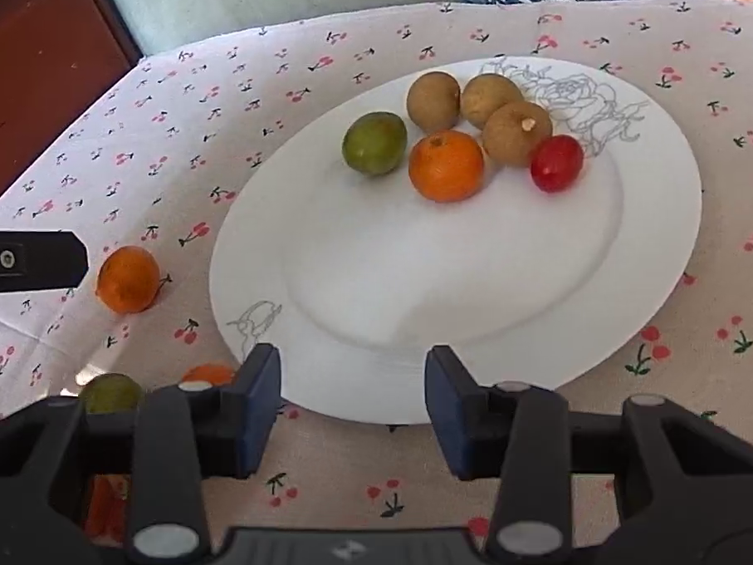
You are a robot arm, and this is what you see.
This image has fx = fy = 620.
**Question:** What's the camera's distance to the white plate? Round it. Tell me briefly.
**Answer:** Roughly 0.25 metres.

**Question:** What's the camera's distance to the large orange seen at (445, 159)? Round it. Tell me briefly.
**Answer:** Roughly 0.25 metres.

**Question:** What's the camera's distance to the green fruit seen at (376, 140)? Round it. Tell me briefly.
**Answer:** Roughly 0.27 metres.

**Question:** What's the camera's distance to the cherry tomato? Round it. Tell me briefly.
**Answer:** Roughly 0.23 metres.

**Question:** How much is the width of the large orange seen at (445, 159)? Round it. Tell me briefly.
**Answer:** 0.03 metres, roughly.

